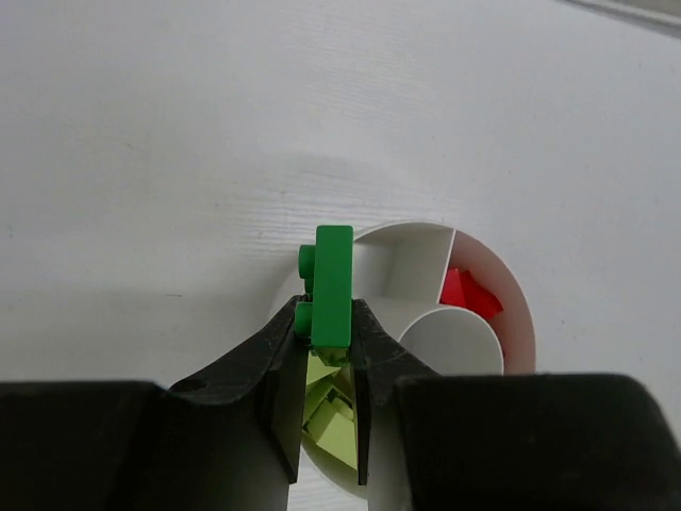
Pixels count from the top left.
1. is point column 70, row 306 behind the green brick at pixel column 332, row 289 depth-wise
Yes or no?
yes
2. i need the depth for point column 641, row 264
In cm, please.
39.4 cm or so.
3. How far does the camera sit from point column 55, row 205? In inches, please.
Point column 55, row 205 sits about 9.8 in away.
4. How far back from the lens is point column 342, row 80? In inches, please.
About 12.0 in.
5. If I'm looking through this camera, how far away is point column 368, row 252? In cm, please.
It's 28.5 cm away.
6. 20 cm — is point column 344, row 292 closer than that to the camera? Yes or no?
yes
